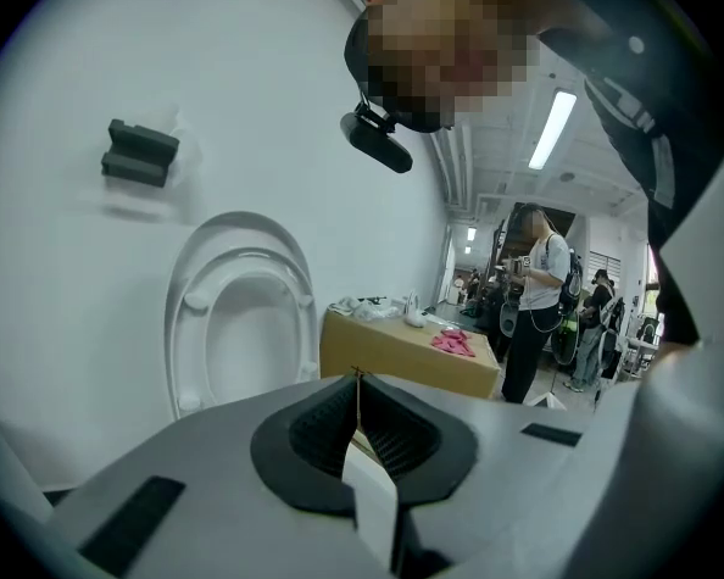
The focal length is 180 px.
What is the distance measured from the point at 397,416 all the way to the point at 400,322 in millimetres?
1069

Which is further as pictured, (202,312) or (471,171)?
(471,171)

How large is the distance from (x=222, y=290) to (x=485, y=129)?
9.762 feet

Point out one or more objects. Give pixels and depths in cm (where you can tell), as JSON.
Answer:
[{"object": "person", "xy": [533, 304]}, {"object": "raised seat", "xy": [240, 315], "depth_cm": 36.9}]

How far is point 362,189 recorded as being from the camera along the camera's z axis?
3.153ft

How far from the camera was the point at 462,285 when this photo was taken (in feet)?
13.392

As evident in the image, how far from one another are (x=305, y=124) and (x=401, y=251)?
49.34 inches

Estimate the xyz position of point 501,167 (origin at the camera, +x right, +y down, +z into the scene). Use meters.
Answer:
(2.196, -1.872, 2.137)

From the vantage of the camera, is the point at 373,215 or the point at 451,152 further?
the point at 451,152

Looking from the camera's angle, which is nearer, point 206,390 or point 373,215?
point 206,390

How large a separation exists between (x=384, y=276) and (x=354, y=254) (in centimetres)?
44.8

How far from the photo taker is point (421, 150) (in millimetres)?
1623

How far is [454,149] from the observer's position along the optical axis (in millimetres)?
2015

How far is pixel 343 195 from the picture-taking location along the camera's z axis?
84.2cm

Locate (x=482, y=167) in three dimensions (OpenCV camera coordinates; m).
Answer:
(1.963, -1.951, 2.335)

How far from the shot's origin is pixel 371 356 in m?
0.827

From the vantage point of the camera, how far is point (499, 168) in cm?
218.8

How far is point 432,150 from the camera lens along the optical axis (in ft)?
6.407
